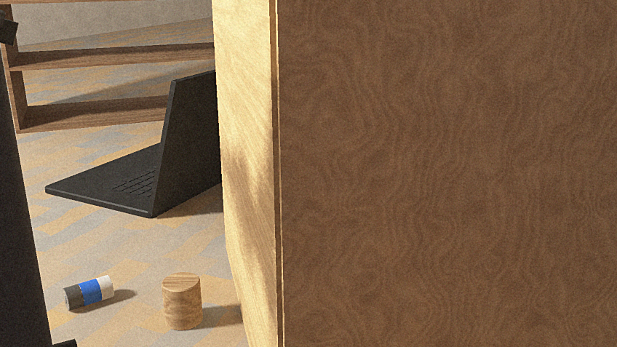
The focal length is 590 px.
the cylinder seen at (182, 300) z-depth: 24.0 inches
range to the surface at (461, 14): 13.6 inches
spatial distance the cylinder seen at (182, 300) to the battery seen at (88, 292): 4.9 inches
distance camera to the battery seen at (88, 292): 25.9 inches
direct distance the surface at (50, 283)–the surface at (169, 324): 7.6 inches
the surface at (28, 53) range from camera: 59.0 inches
foreground pick, the surface at (50, 283) vs the surface at (426, 329): the surface at (426, 329)
depth gap the surface at (230, 265) vs the surface at (265, 6): 16.6 inches
